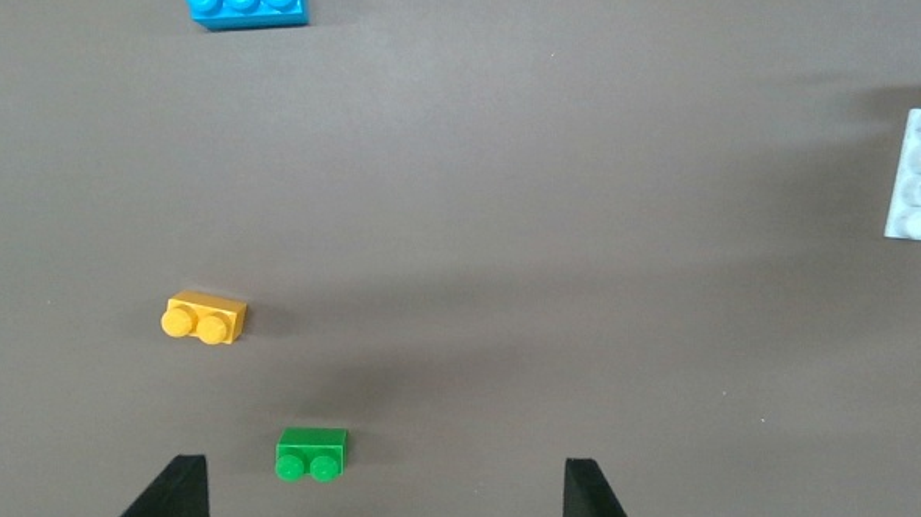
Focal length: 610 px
After a vertical flip of this frame, where would the yellow block @ (209,318) appear: left or right?
[A] right
[B] left
=> B
Which of left or right would make the claim 'the yellow block @ (209,318) isn't on the gripper's ___' a lie, judging by the camera view?
[A] left
[B] right
=> A
If you crop this photo from the top edge downward, is the green brick @ (314,453) the last of the two to be cut away, compared with the yellow block @ (209,318)?
[A] yes
[B] no
=> A
